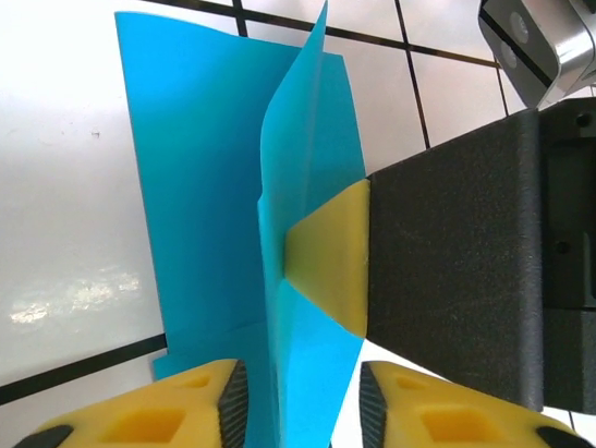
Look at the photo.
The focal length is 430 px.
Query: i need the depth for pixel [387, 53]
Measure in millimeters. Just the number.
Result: 202
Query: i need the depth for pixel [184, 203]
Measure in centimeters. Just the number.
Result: 12.7
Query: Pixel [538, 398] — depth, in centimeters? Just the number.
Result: 7.6
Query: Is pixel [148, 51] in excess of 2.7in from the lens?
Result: yep
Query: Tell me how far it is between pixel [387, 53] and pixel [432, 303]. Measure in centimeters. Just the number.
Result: 15.1
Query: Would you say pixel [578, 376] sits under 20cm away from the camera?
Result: yep
